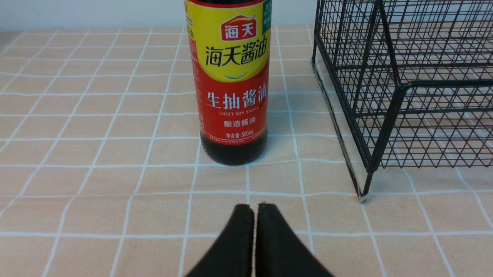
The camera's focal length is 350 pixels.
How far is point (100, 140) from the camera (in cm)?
34.9
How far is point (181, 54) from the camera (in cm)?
48.2
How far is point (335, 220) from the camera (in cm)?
28.0
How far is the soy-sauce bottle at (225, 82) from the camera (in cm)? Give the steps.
Real span ~ 5.9 cm
Edges: (195, 82), (268, 82)
Span in pixels = 268 - 195 = 73 px
Depth = focal length * real span / span in pixels = 350 * 5.9 / 73 = 28.3 cm
